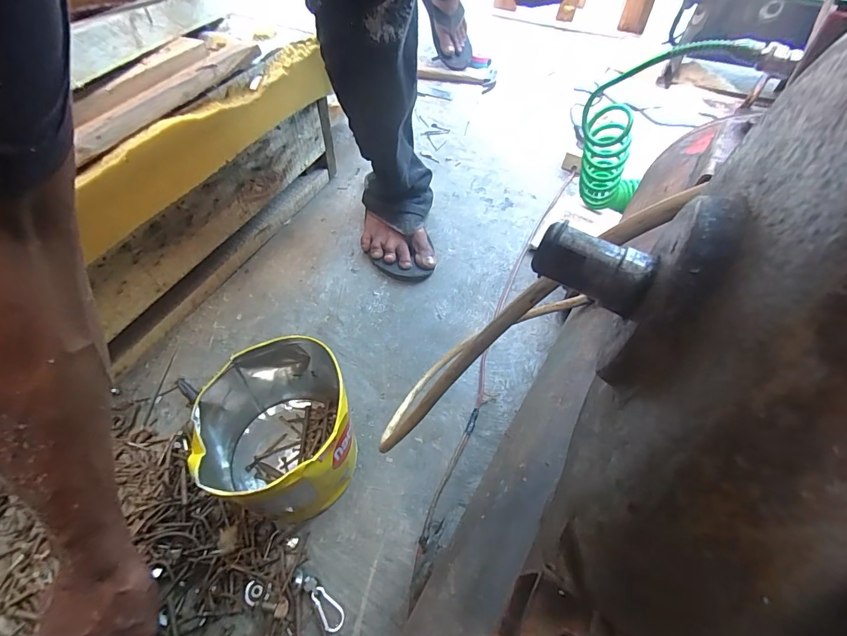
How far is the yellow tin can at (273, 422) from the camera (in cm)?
46.4
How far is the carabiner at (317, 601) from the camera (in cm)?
43.6
